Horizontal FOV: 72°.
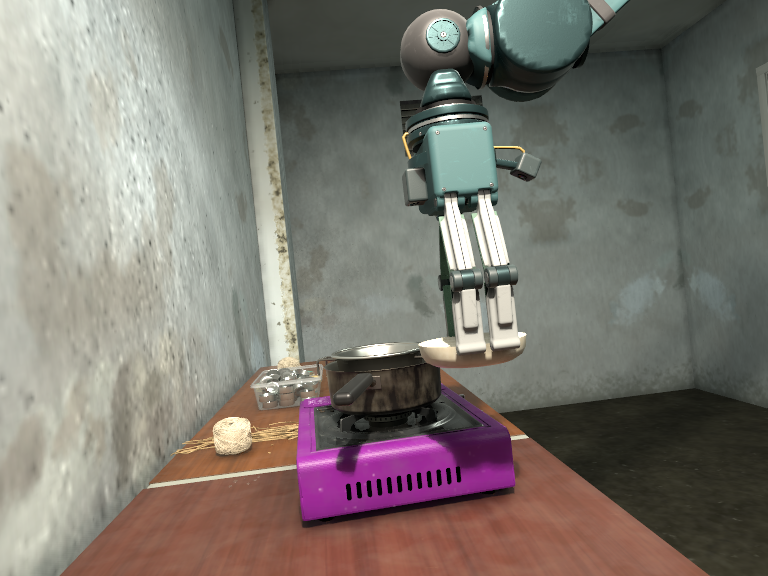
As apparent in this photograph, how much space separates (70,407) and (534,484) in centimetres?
58.5

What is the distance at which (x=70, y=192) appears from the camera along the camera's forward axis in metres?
0.715

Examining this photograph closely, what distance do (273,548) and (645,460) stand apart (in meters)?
2.604

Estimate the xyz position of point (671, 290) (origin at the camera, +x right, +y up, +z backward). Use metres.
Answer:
(2.146, -0.019, -3.952)

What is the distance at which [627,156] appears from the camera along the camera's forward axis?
12.867 feet

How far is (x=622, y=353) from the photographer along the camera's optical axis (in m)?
3.917

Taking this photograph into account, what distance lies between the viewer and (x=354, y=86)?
3.742 m

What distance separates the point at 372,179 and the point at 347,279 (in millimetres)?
731

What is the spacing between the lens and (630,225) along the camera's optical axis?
12.872ft

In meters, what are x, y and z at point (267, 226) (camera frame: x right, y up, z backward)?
(-0.543, 0.287, -2.466)

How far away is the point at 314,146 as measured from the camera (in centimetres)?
371.7

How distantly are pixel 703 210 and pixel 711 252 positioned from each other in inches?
11.75

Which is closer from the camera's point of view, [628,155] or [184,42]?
[184,42]

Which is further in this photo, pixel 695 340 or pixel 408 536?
pixel 695 340

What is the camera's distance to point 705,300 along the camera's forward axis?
3.753 meters

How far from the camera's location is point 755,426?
9.810 feet

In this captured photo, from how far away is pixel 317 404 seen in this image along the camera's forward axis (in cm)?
86.8

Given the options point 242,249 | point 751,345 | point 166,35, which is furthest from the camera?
point 751,345

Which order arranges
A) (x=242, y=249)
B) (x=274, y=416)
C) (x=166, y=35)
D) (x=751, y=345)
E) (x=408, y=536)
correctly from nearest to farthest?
(x=408, y=536)
(x=274, y=416)
(x=166, y=35)
(x=242, y=249)
(x=751, y=345)

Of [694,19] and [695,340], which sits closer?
[694,19]

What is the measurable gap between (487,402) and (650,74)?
8.910ft

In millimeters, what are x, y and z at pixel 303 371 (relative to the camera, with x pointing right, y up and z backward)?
(-221, -230, -1455)

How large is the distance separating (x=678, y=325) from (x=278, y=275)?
10.153 feet
